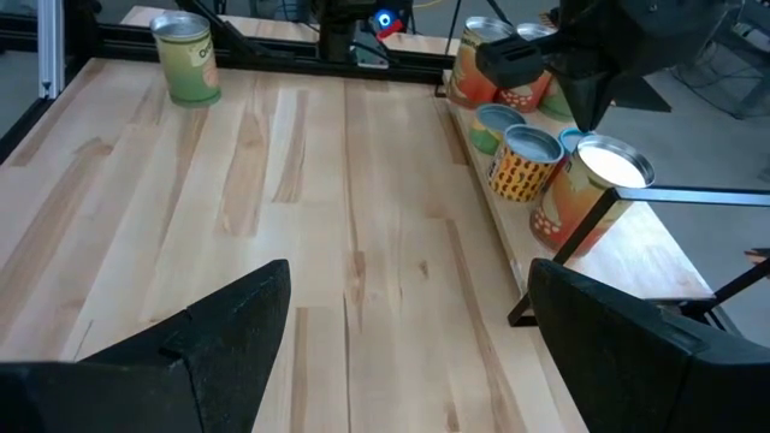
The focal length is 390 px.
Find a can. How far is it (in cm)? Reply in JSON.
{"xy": [181, 28], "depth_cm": 47.9}
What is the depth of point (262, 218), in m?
0.421
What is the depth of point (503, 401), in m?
0.328
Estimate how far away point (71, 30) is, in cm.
54.7
